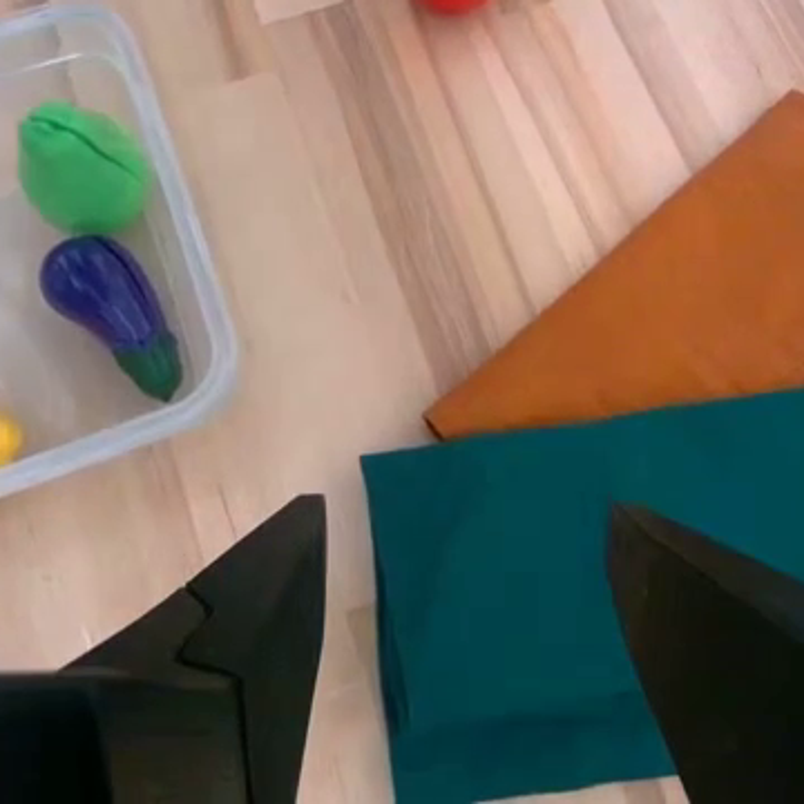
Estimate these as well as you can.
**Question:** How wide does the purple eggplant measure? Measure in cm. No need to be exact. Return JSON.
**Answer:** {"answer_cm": 3}

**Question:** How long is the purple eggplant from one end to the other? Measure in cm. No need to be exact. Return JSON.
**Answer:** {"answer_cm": 6}

